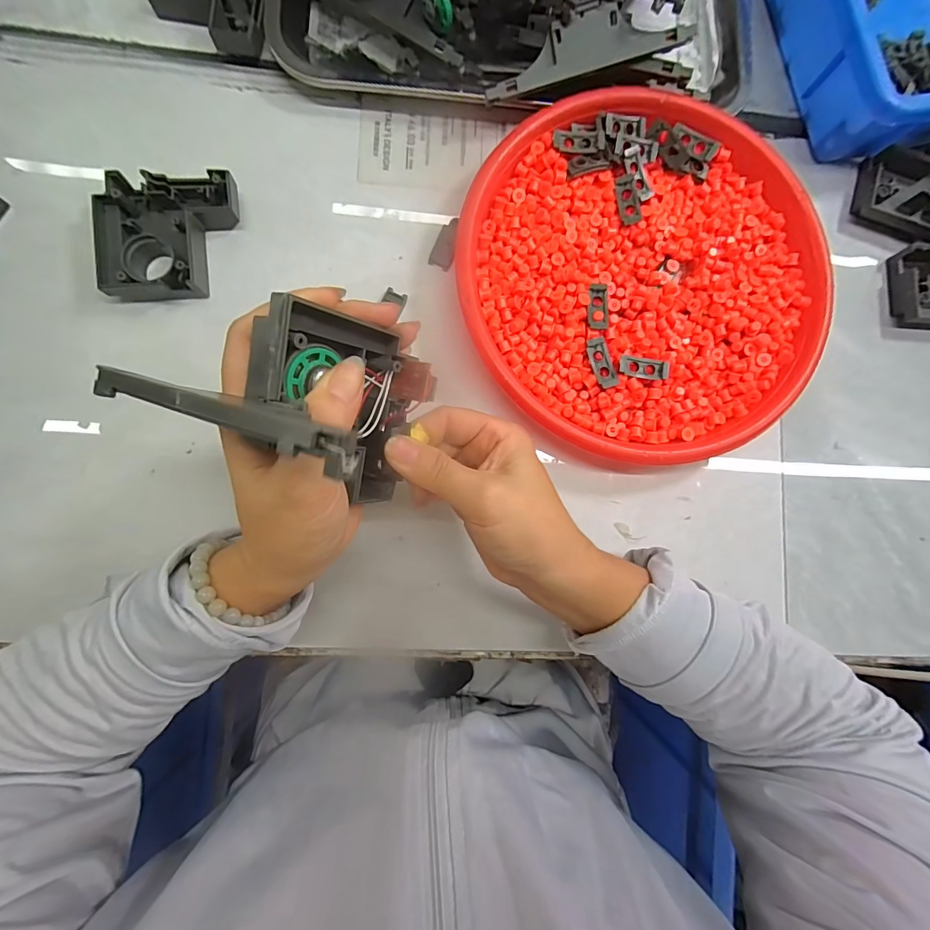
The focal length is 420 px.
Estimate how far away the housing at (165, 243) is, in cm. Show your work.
Edges: (92, 222), (239, 222)
True span ≈ 9.6 cm
Apparent span = 239 - 92 = 147 px
Distance from the camera = focal length · true span / apparent span = 420 · 9.6 / 147 = 27.4 cm
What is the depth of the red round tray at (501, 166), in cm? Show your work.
Edges: (644, 87), (644, 469)
True span ≈ 26.5 cm
Apparent span = 469 - 87 = 382 px
Distance from the camera = focal length · true span / apparent span = 420 · 26.5 / 382 = 29.1 cm
